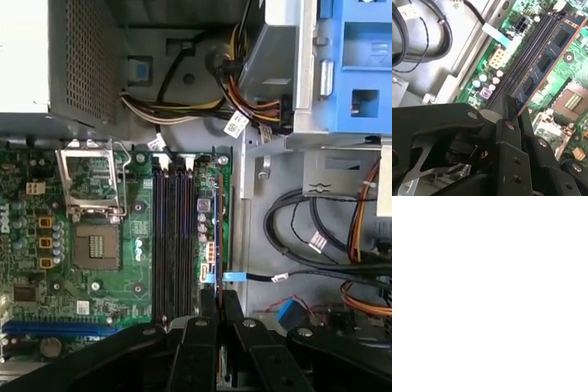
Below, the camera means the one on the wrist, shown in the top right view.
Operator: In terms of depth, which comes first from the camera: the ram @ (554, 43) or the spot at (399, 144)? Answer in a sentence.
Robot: Of the ram @ (554, 43) and the spot at (399, 144), nearest the camera position is the spot at (399, 144).
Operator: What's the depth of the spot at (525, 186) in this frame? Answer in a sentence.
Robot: The spot at (525, 186) appears at a camera distance of 3.1 inches.
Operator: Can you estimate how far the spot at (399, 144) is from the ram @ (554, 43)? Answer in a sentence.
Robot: distance from the ram @ (554, 43) to the spot at (399, 144) is roughly 4.1 inches
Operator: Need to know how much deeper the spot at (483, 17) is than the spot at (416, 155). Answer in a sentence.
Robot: The front-to-back separation from the spot at (416, 155) back to the spot at (483, 17) is 7.1 inches.
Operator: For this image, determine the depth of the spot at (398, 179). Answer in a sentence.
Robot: From where the picture was taken, the spot at (398, 179) is about 2.6 inches away.
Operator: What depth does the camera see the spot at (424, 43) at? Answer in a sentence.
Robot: Relative to the camera, the spot at (424, 43) sits at a depth of 11.0 inches.
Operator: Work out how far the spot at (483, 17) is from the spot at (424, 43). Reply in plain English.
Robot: Straight-line distance, the spot at (483, 17) to the spot at (424, 43): 2.7 inches.
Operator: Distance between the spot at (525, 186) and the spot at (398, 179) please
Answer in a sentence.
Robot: From the spot at (525, 186) to the spot at (398, 179) it is 1.5 inches.
